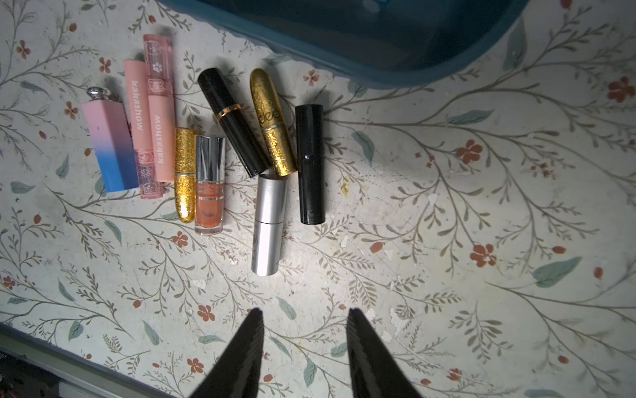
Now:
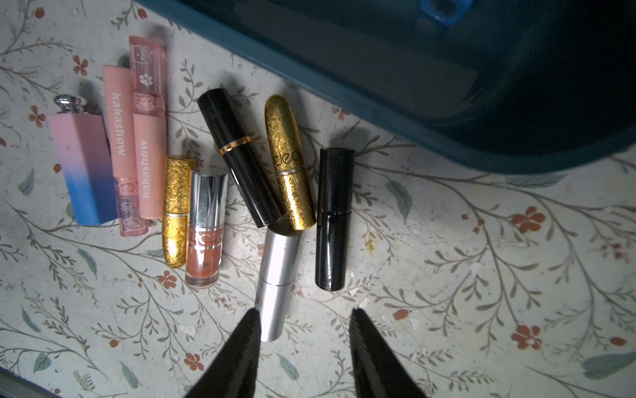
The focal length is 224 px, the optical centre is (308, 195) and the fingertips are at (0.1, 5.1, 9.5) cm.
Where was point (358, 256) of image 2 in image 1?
[335, 199]
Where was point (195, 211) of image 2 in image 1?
[200, 168]
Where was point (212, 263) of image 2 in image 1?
[216, 214]
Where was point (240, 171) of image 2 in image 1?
[232, 132]
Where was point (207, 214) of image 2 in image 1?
[209, 169]
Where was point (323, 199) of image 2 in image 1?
[300, 147]
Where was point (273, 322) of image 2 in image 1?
[269, 257]
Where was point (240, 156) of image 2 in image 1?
[232, 120]
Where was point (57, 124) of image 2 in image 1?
[89, 110]
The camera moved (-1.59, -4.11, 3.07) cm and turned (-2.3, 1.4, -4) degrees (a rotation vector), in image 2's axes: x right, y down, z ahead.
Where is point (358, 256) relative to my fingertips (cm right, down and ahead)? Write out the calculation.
In image 1: (335, 199)
Lens distortion: small
With the camera's turn undone = (335, 199) rotated by (2.3, -1.4, 4) degrees = (329, 192)
Shift in y = 192 - 256 = -64 px
Pixels from centre = 192 - 195 = -3 px
Depth = (focal length * move down - pixels from centre * move ahead) / shift = (224 * (-4.11) - (-3) * 3.07) / (-64) = (-920.64 - (-9.21)) / (-64) = -911.43 / (-64) = 14.2 cm
Right of the camera ~ 3.2 cm
Down from the camera ~ 3.6 cm
From the fingertips = (right, down, depth) - fingertips = (3.2, 3.6, 14.2) - (0.1, 5.1, 9.5) = (3.1, -1.5, 4.7) cm
Between the fingers? no
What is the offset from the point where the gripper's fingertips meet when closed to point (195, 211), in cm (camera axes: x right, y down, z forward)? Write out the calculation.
In image 1: (200, 168)
Lens distortion: small
With the camera's turn undone = (200, 168) rotated by (2.3, -1.4, 4) degrees = (195, 151)
Shift in y = 151 - 211 = -60 px
Pixels from centre = 151 - 195 = -44 px
Depth = (focal length * move down - pixels from centre * move ahead) / shift = (224 * (-4.11) - (-44) * 3.07) / (-60) = (-920.64 - (-135.08)) / (-60) = -785.56 / (-60) = 13.1 cm
Right of the camera = (x - centre x) * depth / focal length = (195 - 308) * 13.1 / 224 = -6.6 cm
Down from the camera = (y - centre y) * depth / focal length = (211 - 195) * 13.1 / 224 = 0.9 cm
From the fingertips = (right, down, depth) - fingertips = (-6.6, 0.9, 13.1) - (0.1, 5.1, 9.5) = (-6.7, -4.2, 3.6) cm
Between the fingers? no
